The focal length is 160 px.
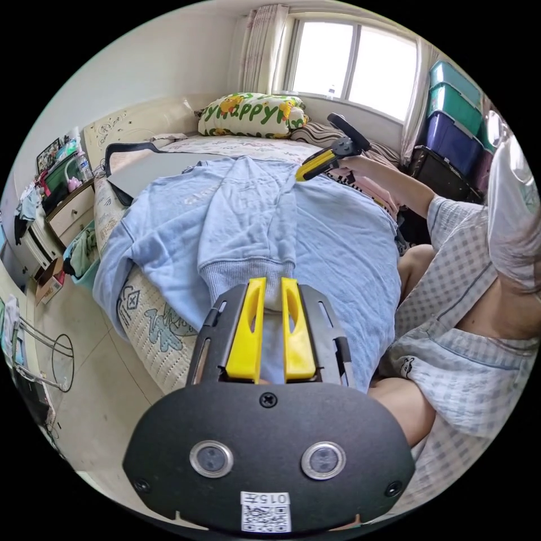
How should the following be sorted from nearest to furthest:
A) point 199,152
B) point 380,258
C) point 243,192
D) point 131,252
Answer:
point 131,252
point 380,258
point 243,192
point 199,152

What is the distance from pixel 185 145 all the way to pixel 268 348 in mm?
1534

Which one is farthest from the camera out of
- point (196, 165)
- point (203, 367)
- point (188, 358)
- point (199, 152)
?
point (199, 152)

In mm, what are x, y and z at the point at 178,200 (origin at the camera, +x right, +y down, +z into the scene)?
(-225, -179, 316)

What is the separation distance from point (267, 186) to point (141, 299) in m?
0.351

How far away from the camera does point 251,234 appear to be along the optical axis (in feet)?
0.748

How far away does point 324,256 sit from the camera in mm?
237

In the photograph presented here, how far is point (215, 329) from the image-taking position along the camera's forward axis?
78mm

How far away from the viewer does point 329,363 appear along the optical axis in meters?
0.062

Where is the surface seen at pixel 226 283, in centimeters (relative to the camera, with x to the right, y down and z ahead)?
(-5.3, 0.9, 18.2)

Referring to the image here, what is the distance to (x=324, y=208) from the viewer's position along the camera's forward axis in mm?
322

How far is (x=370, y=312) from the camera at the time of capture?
0.624 ft

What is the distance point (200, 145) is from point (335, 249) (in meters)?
1.287

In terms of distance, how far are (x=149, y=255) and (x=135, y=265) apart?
4.7 cm

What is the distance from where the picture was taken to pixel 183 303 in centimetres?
17.3

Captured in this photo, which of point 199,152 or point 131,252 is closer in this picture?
point 131,252

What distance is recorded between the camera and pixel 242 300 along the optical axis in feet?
0.321

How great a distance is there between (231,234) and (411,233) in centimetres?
109.1

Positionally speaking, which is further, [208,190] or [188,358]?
[208,190]

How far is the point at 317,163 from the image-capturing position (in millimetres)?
290

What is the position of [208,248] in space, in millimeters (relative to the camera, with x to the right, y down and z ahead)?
(-88, -37, 207)

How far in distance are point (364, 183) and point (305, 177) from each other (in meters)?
0.355

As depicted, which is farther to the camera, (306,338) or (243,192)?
(243,192)
